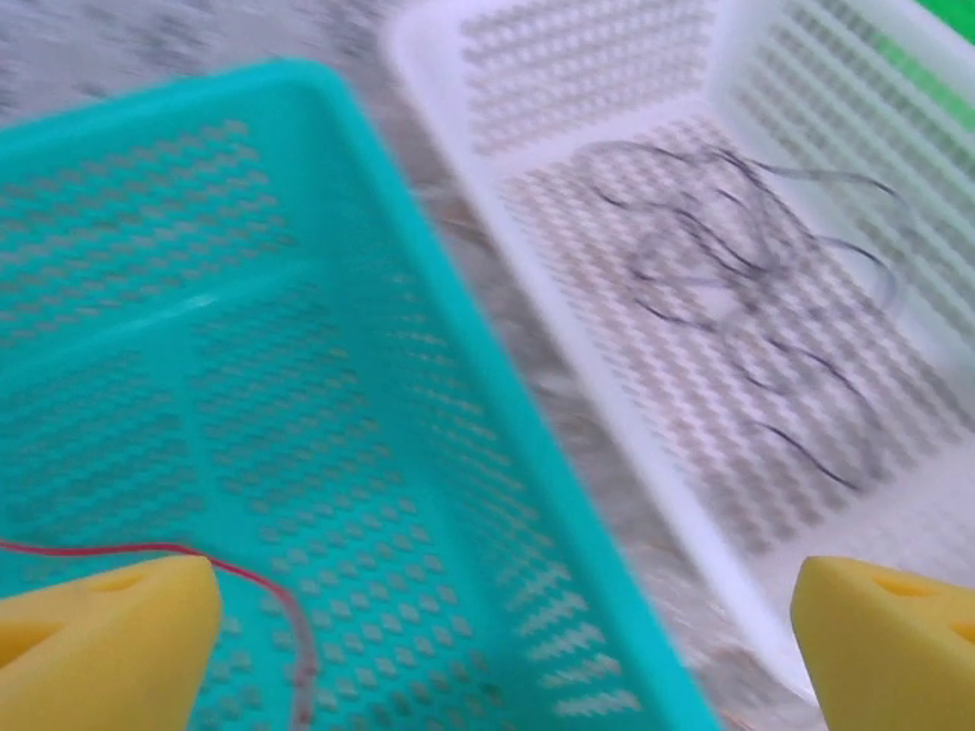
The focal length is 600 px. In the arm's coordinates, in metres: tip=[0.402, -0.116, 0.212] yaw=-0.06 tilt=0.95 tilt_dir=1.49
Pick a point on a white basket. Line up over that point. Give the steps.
White basket: pixel (827, 84)
Going straight down, the gripper lands at: (489, 657)
Offset right in the image ~ 0.195 m
Offset up in the image ~ 0.299 m
Image right, in the arm's axes = (cos(yaw), sin(yaw)) = (cos(-0.06), sin(-0.06)) = (0.998, -0.060)
Image up, in the arm's axes = (-sin(yaw), cos(yaw)) = (0.060, 0.998)
Move = offset right * image right + offset up * image up = 0.195 * (0.998, -0.060) + 0.299 * (0.060, 0.998) = (0.213, 0.287) m
New position = tip + move = (0.402, -0.116) + (0.213, 0.287) = (0.615, 0.171) m
Distance to move = sqrt(0.213**2 + 0.287**2) = 0.357 m
Lined up before the move (within 0.02 m)? 0.357 >= 0.02, so no
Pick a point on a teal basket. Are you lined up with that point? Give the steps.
Teal basket: pixel (259, 373)
Going straight down, the gripper lands at: (489, 657)
Offset right in the image ~ -0.120 m
Offset up in the image ~ 0.132 m
Image right, in the arm's axes = (cos(yaw), sin(yaw)) = (cos(-0.06), sin(-0.06)) = (0.998, -0.060)
Image up, in the arm's axes = (-sin(yaw), cos(yaw)) = (0.060, 0.998)
Move = offset right * image right + offset up * image up = -0.120 * (0.998, -0.060) + 0.132 * (0.060, 0.998) = (-0.112, 0.139) m
New position = tip + move = (0.402, -0.116) + (-0.112, 0.139) = (0.290, 0.023) m
Distance to move = sqrt((-0.112)**2 + 0.139**2) = 0.179 m
Lined up (within 0.02 m)? 0.179 >= 0.02, so no
